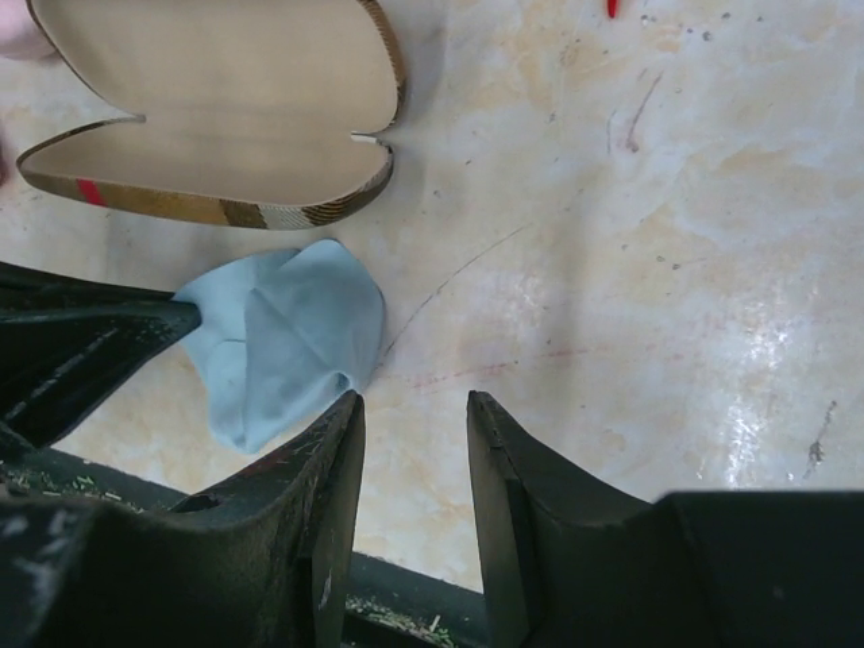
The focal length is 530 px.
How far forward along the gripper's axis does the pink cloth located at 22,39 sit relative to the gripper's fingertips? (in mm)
I'd say 181 mm.
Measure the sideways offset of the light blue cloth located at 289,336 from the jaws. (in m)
It comes to 0.051 m to the left.
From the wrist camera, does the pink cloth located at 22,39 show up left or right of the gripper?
That's left.
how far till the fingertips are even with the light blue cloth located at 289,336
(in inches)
About 1.9 in along the axis.
